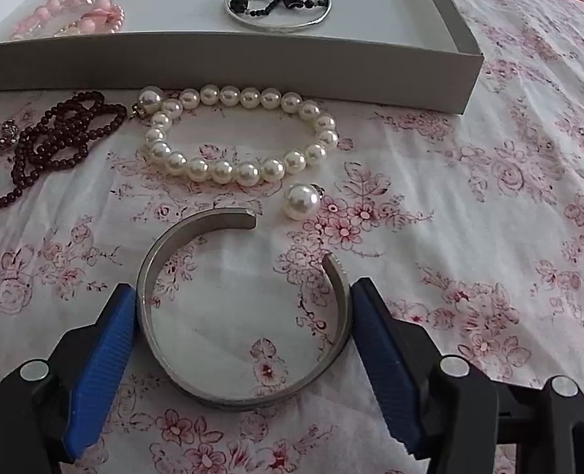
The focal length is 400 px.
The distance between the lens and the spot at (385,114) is 178 mm.
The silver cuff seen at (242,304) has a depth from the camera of 127 mm.
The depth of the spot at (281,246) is 139 mm.
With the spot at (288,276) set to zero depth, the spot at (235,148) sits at 29 mm.
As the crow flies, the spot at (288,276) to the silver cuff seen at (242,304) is 18 mm.
